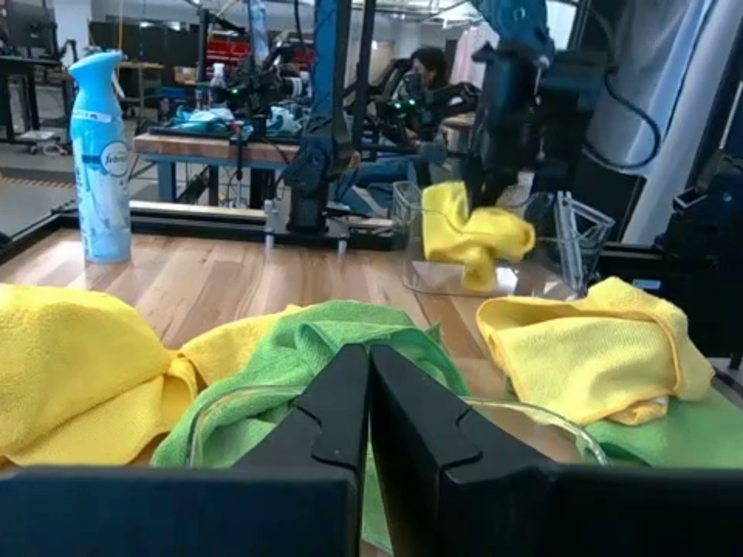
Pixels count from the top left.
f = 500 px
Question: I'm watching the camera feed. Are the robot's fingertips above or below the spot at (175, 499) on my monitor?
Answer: Above.

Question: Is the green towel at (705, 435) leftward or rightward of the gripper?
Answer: Right.

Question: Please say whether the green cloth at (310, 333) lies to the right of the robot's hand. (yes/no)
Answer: No.

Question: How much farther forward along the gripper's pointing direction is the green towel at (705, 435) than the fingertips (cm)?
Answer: 20.4cm.

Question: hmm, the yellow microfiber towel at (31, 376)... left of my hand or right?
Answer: Left.

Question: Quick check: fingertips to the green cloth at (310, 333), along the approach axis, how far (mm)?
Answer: 224mm.

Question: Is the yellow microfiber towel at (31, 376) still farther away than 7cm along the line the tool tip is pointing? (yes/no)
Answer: Yes.

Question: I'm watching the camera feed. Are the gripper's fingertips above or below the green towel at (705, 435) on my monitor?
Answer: Above.

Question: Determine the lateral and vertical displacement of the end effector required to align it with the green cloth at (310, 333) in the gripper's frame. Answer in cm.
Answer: 2.2cm to the left, then 9.9cm down.

